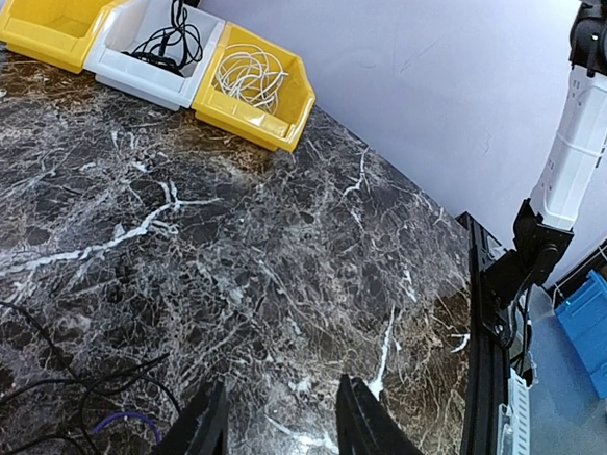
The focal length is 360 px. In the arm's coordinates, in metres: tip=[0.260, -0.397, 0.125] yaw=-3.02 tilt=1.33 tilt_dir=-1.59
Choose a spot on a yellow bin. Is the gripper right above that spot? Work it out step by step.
Yellow bin: at (275, 131)
Where the gripper would land: (181, 451)
Offset right in the image ≈ 0.034 m
Offset up in the image ≈ 0.302 m
Image right, in the arm's axes = (cos(yaw), sin(yaw)) = (cos(-3.02), sin(-3.02)) = (-0.993, -0.121)
Image up, in the arm's axes = (-sin(yaw), cos(yaw)) = (0.121, -0.993)
Move = offset right · image right + offset up · image up = 0.034 · (-0.993, -0.121) + 0.302 · (0.121, -0.993) = (0.003, -0.304) m
Goal = tip + move = (0.260, -0.397) + (0.003, -0.304) = (0.263, -0.701) m
Distance to move = √(0.003² + (-0.304)²) = 0.304 m
Lined up (within 0.02 m)? 0.304 ≥ 0.02, so no
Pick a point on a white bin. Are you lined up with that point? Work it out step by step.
White bin: at (154, 84)
Where the gripper would land: (181, 451)
Offset right in the image ≈ -0.100 m
Offset up in the image ≈ 0.291 m
Image right, in the arm's axes = (cos(yaw), sin(yaw)) = (cos(-3.02), sin(-3.02)) = (-0.993, -0.121)
Image up, in the arm's axes = (-sin(yaw), cos(yaw)) = (0.121, -0.993)
Move = offset right · image right + offset up · image up = -0.100 · (-0.993, -0.121) + 0.291 · (0.121, -0.993) = (0.135, -0.277) m
Goal = tip + move = (0.260, -0.397) + (0.135, -0.277) = (0.395, -0.674) m
Distance to move = √(0.135² + (-0.277)²) = 0.308 m
Lined up (within 0.02 m)? 0.308 ≥ 0.02, so no
